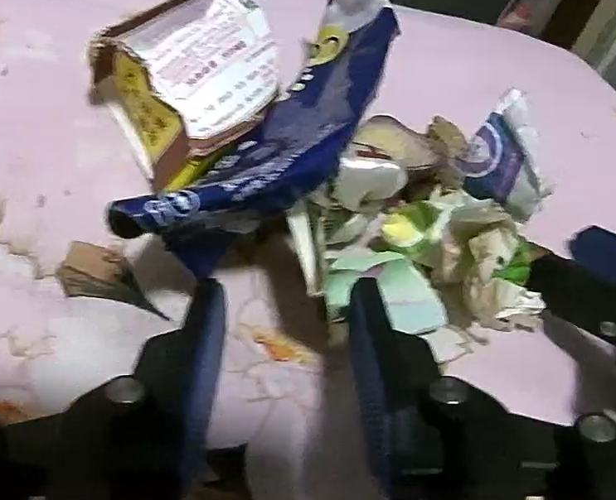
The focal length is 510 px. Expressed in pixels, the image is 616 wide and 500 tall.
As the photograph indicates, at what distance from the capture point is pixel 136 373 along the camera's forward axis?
0.09m

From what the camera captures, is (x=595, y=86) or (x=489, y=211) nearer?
(x=489, y=211)

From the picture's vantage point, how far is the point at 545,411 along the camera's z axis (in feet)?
0.43

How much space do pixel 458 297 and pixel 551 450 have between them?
0.08m

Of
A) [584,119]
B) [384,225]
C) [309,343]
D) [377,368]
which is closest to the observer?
[377,368]

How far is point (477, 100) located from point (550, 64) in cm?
9.4

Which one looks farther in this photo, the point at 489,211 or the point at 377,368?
the point at 489,211

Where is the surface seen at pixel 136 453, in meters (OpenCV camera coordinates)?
(-0.025, 0.032, 0.071)

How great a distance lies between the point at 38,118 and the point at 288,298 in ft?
0.33

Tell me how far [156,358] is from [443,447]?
0.175 feet

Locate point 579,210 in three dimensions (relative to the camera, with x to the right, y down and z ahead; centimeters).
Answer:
(11.9, -1.3, 20.1)

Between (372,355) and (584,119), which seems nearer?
(372,355)

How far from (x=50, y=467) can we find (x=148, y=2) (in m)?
0.20

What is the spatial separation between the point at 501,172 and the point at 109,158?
12.2 centimetres

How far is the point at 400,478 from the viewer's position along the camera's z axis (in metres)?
0.07

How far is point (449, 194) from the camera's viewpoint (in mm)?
153

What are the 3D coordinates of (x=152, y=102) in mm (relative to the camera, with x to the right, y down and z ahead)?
(-46, -43, 142)

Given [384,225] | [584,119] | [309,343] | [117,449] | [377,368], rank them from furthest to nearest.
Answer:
[584,119] → [384,225] → [309,343] → [377,368] → [117,449]

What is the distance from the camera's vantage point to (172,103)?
0.455 ft

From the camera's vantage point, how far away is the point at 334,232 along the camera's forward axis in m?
0.15

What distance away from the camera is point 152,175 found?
0.15m

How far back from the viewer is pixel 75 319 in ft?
0.38

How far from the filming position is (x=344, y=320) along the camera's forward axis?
0.13 metres
